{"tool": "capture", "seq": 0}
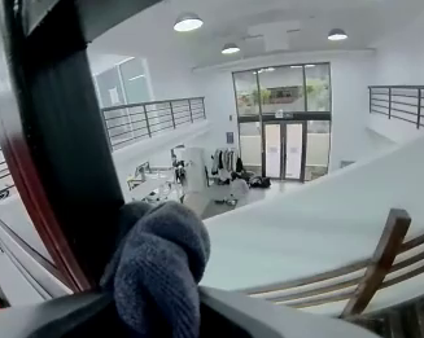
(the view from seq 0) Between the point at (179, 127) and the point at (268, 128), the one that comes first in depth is the point at (179, 127).
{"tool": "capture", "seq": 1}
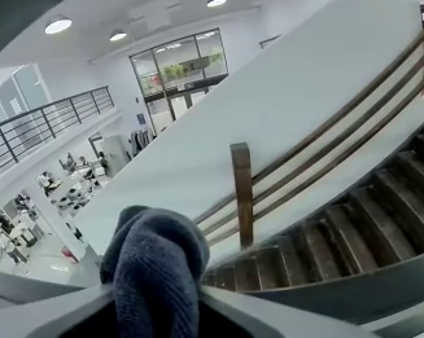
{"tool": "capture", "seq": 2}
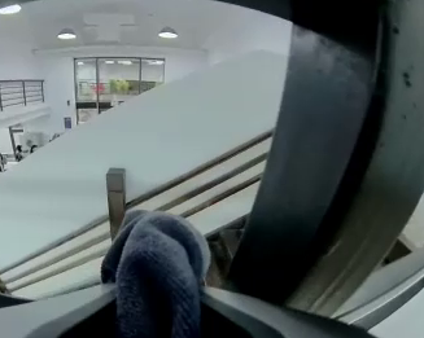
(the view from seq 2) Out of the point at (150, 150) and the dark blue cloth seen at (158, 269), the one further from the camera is the point at (150, 150).
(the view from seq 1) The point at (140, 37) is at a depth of 5.84 m.
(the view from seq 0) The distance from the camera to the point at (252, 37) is 5.22 m.
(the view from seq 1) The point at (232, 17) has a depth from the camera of 6.03 m.
